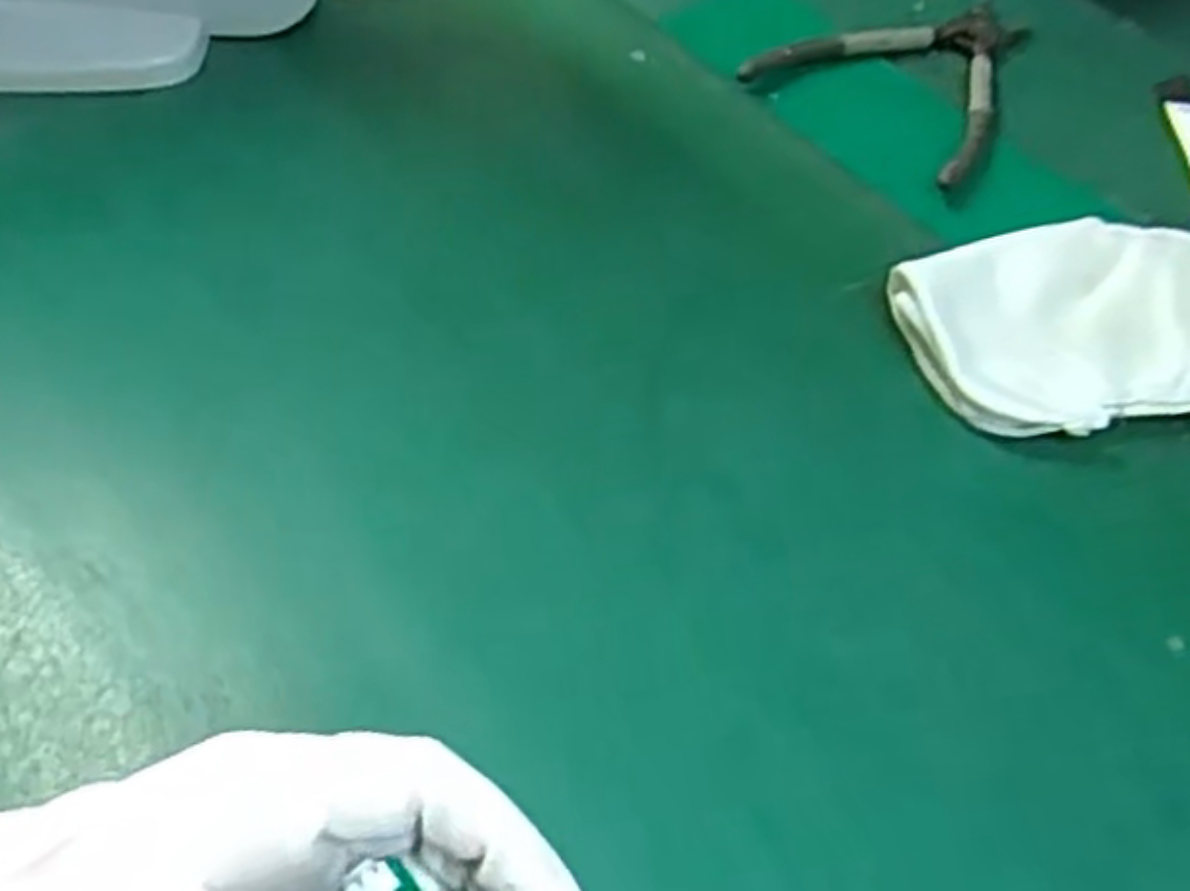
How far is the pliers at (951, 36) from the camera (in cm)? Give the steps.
Edge pixels: (745, 61), (970, 183)
Physical size across the view: about 11.6 cm
Size in the image = sqrt((970 - 745)^2 + (183 - 61)^2) = 256 px
Focal length: about 1260 px
Depth = focal length * physical size / size in the image = 1260 * 11.6 / 256 = 57.1 cm
